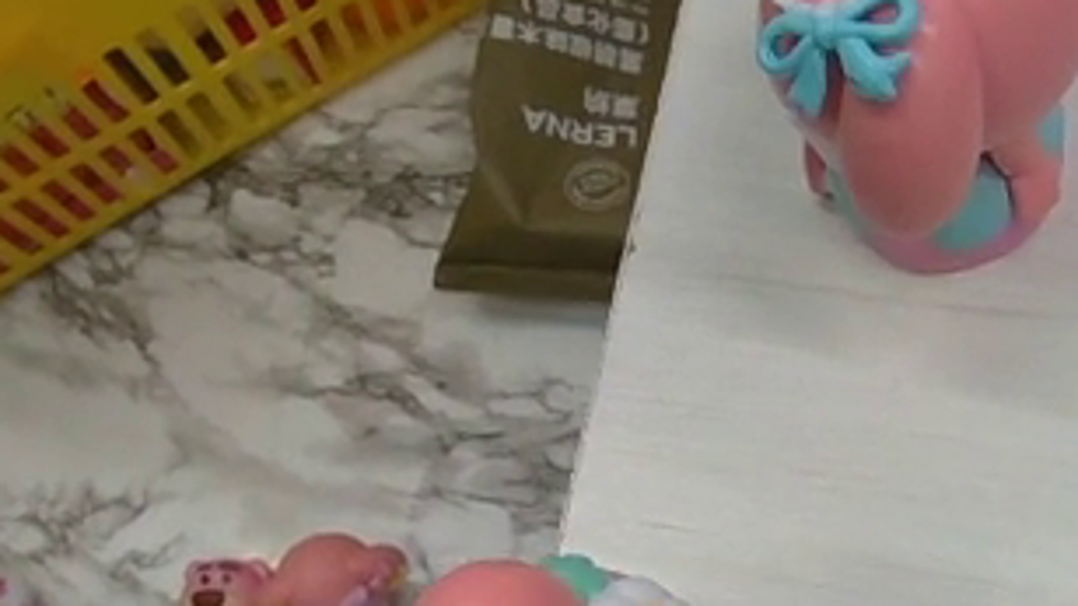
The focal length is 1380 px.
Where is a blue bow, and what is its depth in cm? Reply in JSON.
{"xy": [799, 43], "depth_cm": 14.7}
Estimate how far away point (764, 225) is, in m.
0.196
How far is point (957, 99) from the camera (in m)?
0.145
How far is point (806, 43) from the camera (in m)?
0.146
